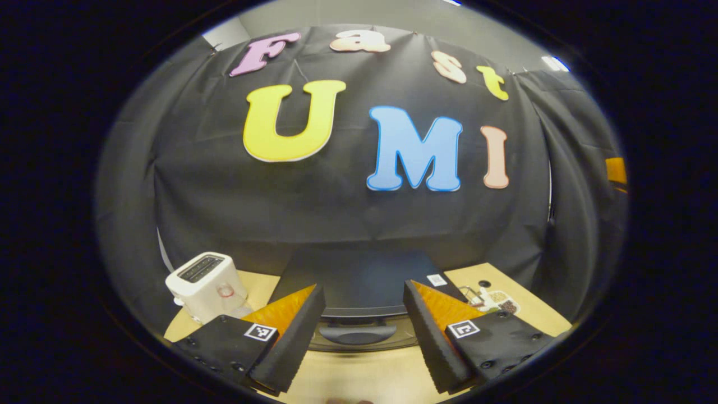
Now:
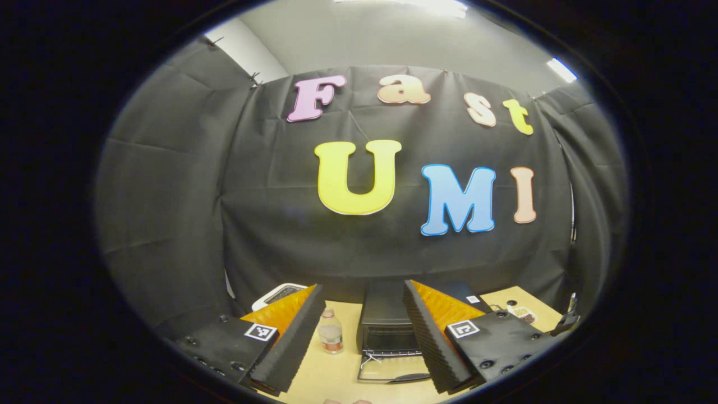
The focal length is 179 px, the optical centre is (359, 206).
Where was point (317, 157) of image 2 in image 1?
[248, 103]
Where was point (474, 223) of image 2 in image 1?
[435, 179]
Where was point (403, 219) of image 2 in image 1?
[346, 170]
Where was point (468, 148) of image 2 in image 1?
[430, 98]
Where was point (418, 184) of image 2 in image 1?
[364, 128]
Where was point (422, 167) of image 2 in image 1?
[370, 108]
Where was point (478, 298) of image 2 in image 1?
[443, 278]
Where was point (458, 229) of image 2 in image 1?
[414, 184]
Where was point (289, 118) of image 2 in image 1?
[232, 72]
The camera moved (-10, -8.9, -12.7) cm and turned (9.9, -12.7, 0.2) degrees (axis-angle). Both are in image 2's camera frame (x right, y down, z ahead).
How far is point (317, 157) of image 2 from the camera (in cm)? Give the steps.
Match in image 1: (248, 103)
Lens distortion: too large to triangulate
Estimated depth ~ 70.1 cm
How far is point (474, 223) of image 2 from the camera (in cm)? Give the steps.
Match in image 1: (435, 179)
Lens distortion: too large to triangulate
Estimated depth ~ 63.8 cm
